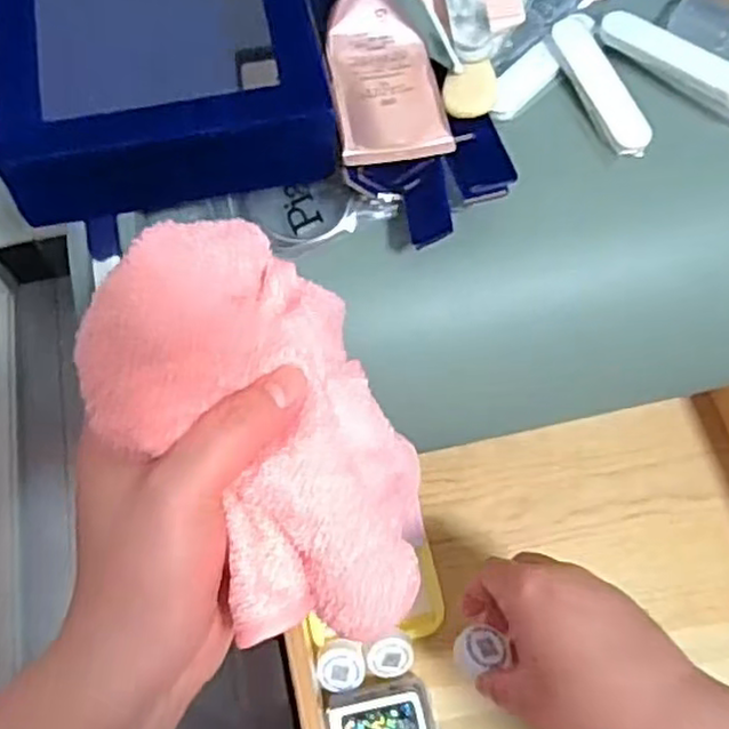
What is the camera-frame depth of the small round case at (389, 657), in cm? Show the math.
Edge pixels: (365, 657), (414, 657)
True size across the line of sight: about 3.0 cm
Size in pixels = 414 - 365 = 49 px
Focal length: about 770 px
Distance from the camera = focal length * true size / size in pixels = 770 * 3.0 / 49 = 47.1 cm
